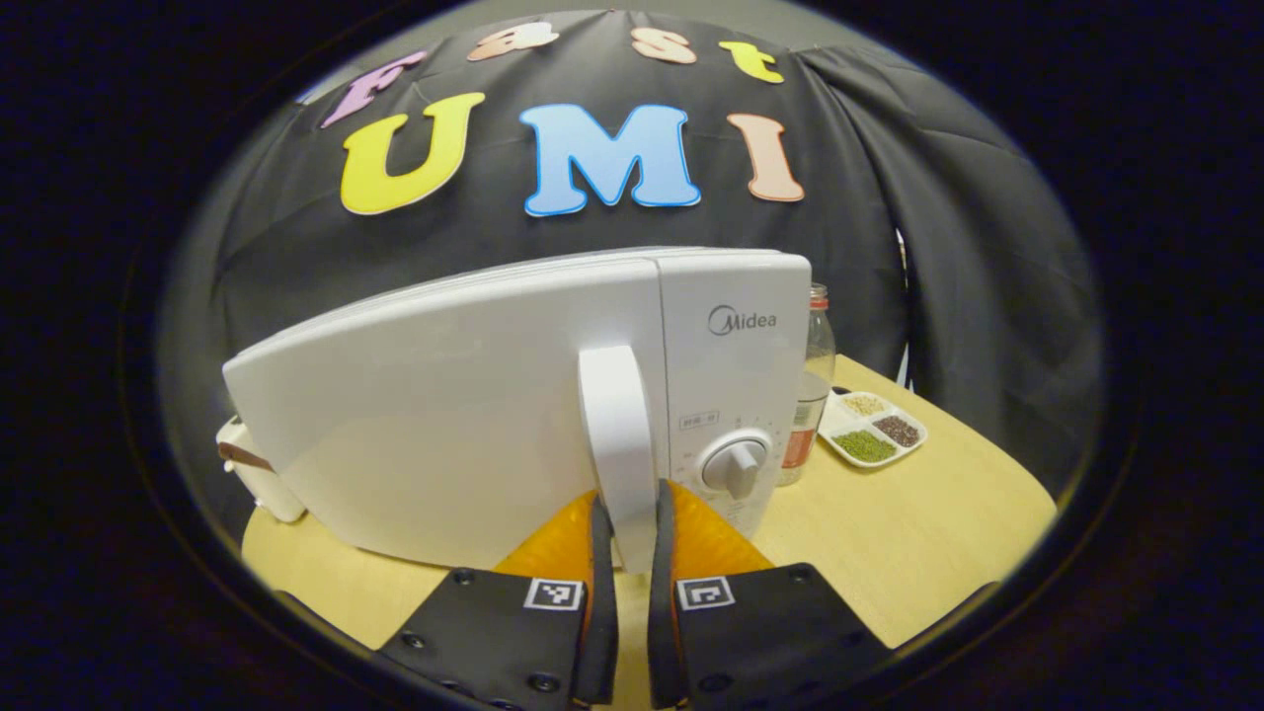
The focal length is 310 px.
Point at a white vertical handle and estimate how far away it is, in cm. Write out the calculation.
Position in the image: (617, 444)
Opposite edges: (594, 464), (652, 452)
Size in pixels = √((652 - 594)² + (464 - 452)²) = 59 px
Actual size ≈ 2.0 cm
Distance from the camera = focal length × actual size / size in pixels = 310 × 2.0 / 59 = 10.5 cm
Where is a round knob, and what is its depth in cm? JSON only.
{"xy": [736, 464], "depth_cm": 14.3}
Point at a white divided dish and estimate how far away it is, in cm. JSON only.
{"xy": [872, 429], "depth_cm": 31.8}
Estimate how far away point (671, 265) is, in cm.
11.2
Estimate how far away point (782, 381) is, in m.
0.143
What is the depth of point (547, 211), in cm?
52.9
